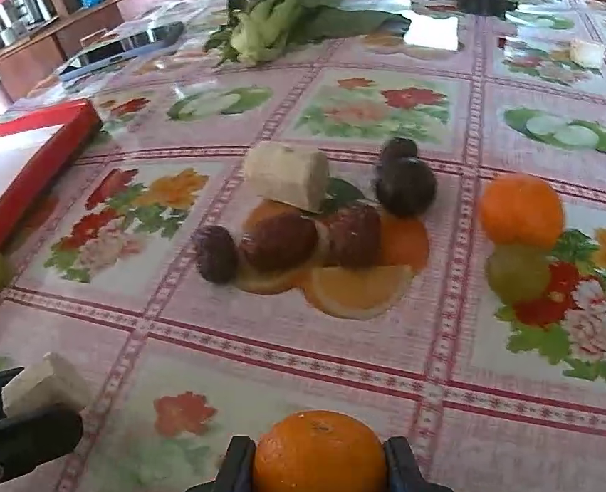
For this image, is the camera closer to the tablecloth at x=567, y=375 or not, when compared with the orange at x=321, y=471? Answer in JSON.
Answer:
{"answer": false}
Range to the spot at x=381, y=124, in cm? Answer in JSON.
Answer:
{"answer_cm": 25.3}
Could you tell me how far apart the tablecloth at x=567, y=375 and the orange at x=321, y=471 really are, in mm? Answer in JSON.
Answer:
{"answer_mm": 99}
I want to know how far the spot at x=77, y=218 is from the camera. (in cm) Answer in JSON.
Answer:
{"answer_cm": 25.2}
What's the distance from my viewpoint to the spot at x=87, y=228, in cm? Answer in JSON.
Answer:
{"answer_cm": 24.1}
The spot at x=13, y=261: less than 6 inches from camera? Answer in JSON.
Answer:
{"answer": false}
